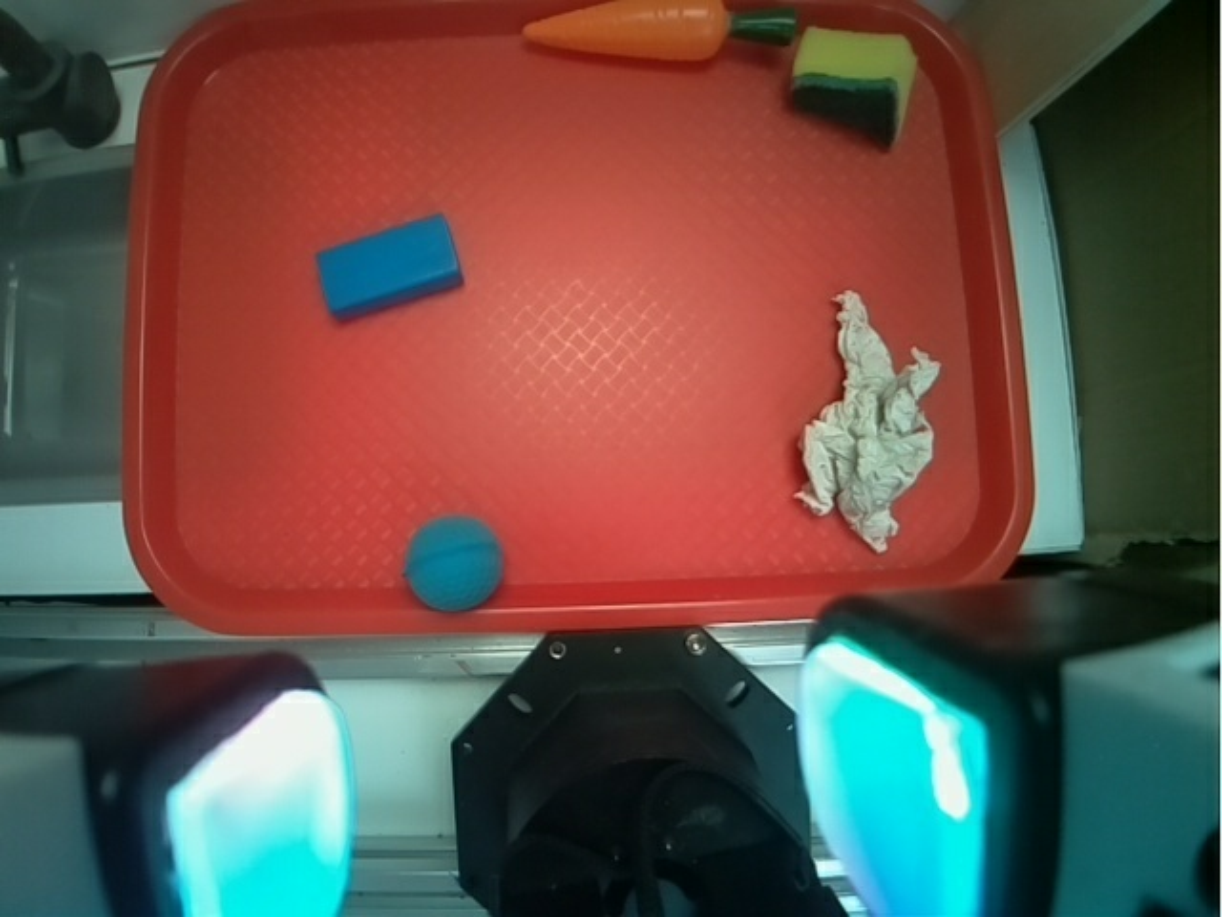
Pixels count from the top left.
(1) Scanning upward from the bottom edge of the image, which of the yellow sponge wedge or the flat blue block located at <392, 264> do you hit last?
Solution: the yellow sponge wedge
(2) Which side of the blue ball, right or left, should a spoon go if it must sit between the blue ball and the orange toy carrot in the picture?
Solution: right
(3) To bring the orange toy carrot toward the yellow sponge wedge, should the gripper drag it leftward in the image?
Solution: no
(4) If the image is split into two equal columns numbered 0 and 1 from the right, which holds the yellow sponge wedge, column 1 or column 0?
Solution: column 0
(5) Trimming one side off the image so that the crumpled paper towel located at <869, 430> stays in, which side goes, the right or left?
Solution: left
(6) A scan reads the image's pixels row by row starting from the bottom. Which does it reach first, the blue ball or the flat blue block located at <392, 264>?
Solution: the blue ball
